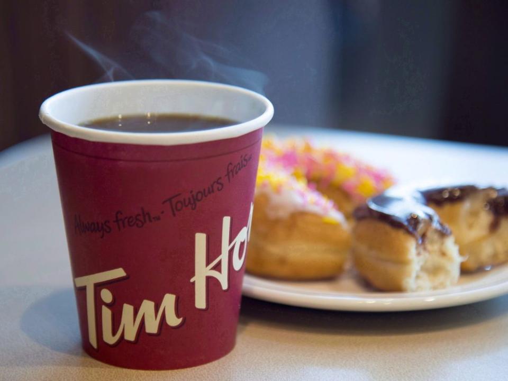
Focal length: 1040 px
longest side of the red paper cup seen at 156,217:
111 mm
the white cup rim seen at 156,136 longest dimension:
86 mm
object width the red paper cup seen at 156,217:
73 mm
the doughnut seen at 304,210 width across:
68 mm
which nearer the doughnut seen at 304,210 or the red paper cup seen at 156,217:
the red paper cup
